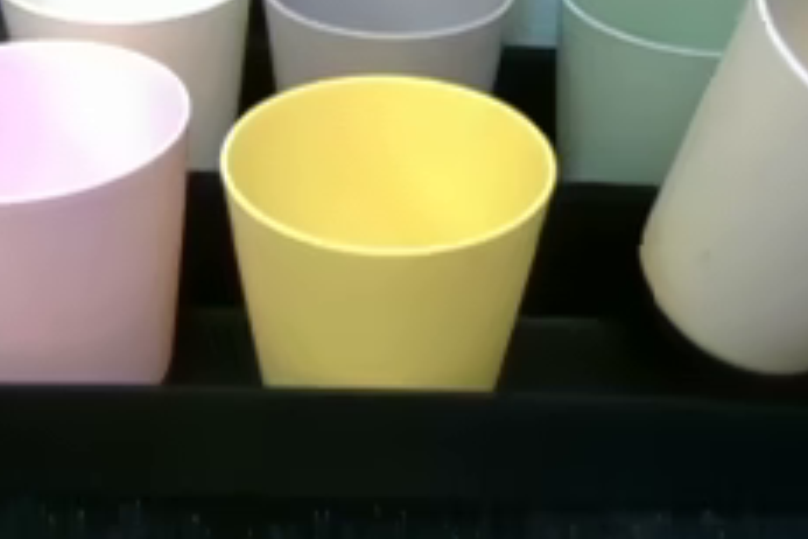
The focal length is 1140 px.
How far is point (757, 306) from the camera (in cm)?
26.3
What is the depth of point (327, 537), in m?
0.275
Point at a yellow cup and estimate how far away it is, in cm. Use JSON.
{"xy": [386, 169], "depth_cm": 29.1}
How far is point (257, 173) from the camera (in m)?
0.266
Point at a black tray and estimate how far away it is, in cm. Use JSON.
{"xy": [620, 425], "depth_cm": 26.0}
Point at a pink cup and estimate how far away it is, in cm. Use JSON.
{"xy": [15, 138], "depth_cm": 28.1}
